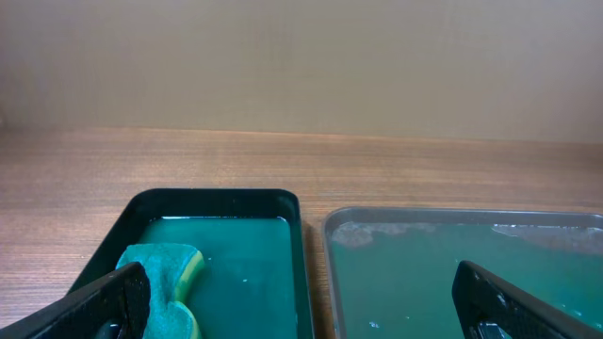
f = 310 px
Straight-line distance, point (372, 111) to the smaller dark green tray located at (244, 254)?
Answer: 39.9 cm
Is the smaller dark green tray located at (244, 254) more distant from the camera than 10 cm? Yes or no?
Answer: Yes
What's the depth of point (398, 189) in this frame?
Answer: 46.0 cm
